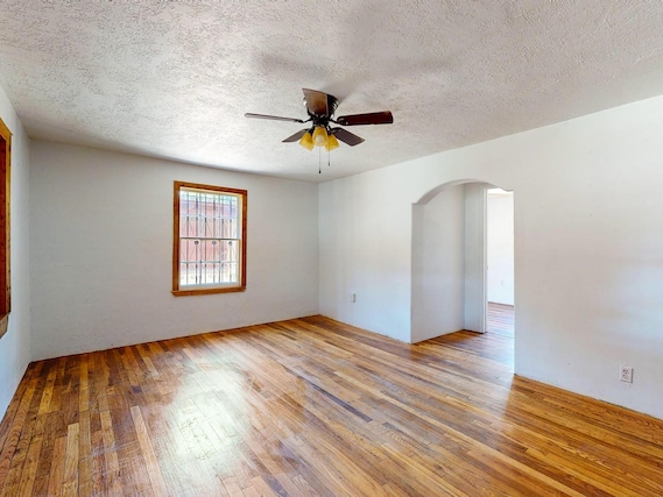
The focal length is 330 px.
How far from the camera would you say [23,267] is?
3.37 meters

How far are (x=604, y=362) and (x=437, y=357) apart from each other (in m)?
1.55

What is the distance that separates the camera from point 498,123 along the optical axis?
2.99m

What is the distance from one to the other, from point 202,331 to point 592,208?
484 cm

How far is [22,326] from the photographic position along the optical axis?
3.30 m

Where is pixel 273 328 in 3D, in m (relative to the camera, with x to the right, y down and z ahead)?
(-0.89, 1.24, 5.13)

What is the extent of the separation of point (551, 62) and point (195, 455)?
3.25 m

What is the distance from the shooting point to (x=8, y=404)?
8.73 ft

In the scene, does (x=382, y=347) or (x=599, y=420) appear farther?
(x=382, y=347)

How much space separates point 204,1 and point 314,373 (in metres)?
3.04

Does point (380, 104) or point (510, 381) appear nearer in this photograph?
point (380, 104)

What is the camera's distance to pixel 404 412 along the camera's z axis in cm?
255

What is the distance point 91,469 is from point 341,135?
2698 millimetres

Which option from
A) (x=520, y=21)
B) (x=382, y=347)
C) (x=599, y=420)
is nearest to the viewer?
(x=520, y=21)

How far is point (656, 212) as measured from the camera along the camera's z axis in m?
2.44

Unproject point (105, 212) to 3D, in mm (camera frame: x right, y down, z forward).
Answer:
(-2745, -439, 4124)

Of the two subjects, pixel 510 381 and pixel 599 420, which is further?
pixel 510 381

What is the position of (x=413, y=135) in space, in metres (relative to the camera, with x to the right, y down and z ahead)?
(0.83, -1.15, 3.34)

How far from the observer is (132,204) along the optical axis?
430 centimetres

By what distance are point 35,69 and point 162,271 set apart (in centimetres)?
277

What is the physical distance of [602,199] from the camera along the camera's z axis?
8.86 ft

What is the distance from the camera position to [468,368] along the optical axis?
3.46 metres

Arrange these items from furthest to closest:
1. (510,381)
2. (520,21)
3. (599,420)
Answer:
(510,381), (599,420), (520,21)
